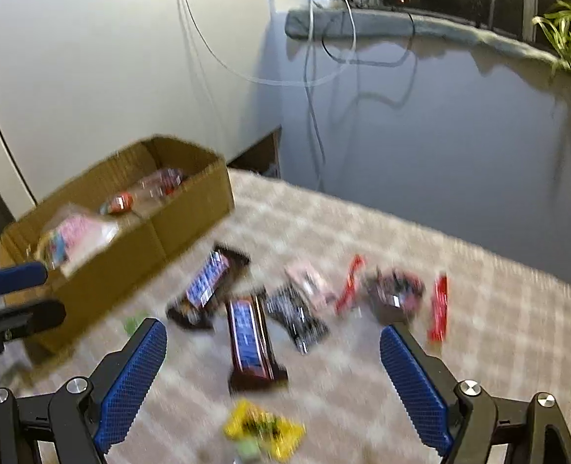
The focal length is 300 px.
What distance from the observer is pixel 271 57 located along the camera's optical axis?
2.171 ft

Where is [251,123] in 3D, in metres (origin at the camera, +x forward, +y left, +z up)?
(0.696, 0.081, 0.263)

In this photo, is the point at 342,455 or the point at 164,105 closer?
the point at 342,455

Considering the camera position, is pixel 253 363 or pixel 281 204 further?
pixel 281 204

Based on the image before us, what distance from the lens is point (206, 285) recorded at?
0.236 m

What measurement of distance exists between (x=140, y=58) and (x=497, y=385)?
1.976 ft

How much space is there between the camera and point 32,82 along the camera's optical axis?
257 millimetres

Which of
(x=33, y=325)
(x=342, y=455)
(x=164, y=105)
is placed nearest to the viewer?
(x=33, y=325)

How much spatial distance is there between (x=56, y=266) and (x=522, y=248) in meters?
0.883

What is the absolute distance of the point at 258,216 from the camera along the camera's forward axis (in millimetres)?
321

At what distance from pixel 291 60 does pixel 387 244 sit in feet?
1.907

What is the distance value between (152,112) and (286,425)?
1.630 feet

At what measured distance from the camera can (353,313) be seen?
0.755ft

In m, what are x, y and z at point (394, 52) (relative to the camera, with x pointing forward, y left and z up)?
(0.522, -0.231, 0.373)

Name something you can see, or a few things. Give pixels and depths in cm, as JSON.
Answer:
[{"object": "yellow packet", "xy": [263, 429], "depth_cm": 16.0}]

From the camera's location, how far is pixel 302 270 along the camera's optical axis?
26.0 centimetres

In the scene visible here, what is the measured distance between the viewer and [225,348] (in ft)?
0.703

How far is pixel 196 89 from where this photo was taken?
20.48 inches
